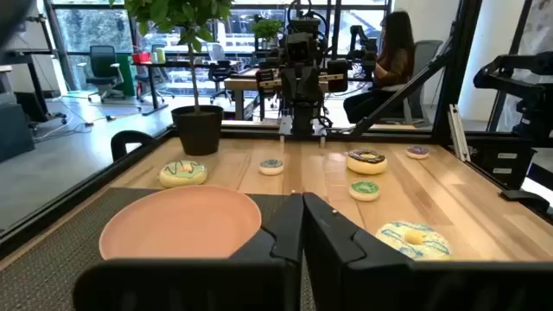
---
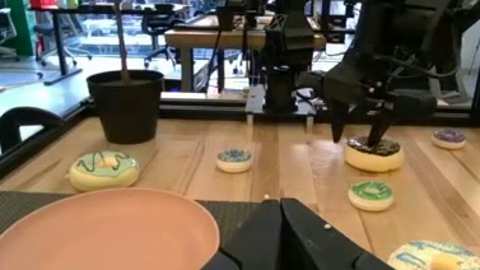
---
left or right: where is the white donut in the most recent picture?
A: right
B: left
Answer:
A: right
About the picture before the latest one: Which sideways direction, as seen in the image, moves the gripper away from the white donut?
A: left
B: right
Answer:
A: left
